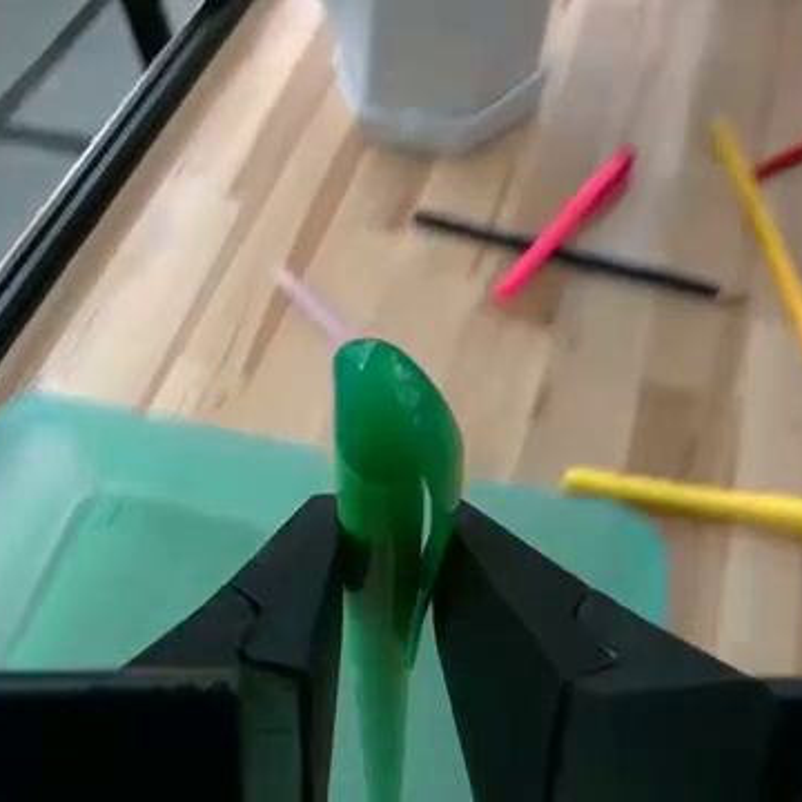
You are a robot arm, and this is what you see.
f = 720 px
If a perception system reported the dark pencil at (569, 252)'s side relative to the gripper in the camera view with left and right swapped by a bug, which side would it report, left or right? Left
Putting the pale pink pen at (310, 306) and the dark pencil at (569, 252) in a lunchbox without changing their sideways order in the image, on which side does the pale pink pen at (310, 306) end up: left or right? Left
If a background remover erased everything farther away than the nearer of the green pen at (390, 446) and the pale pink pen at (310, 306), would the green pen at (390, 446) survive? Yes
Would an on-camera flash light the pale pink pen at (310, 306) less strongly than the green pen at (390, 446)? Yes
